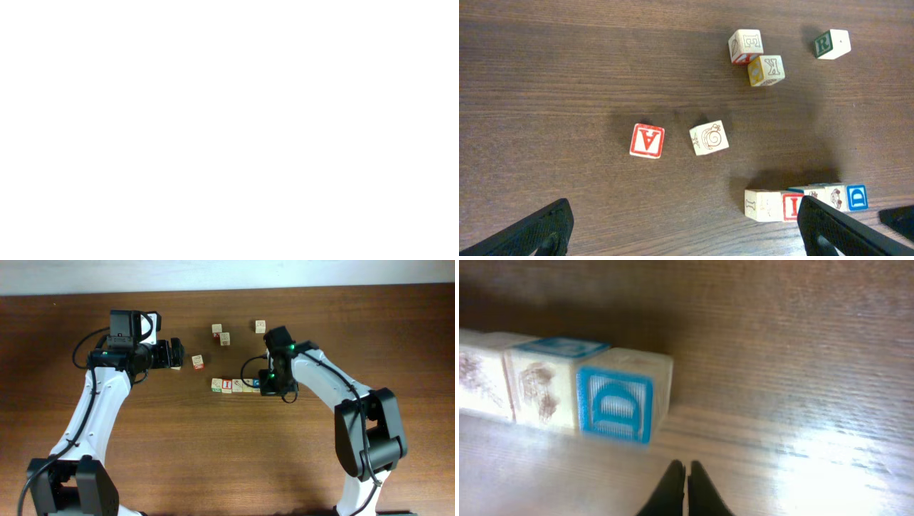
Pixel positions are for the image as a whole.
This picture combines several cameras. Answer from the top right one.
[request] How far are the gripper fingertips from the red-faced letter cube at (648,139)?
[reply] I estimate 14.0cm.
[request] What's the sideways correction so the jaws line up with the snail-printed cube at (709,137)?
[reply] About 2.5cm right, I think.
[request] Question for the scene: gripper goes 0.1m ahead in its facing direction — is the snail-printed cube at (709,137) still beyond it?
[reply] Yes.
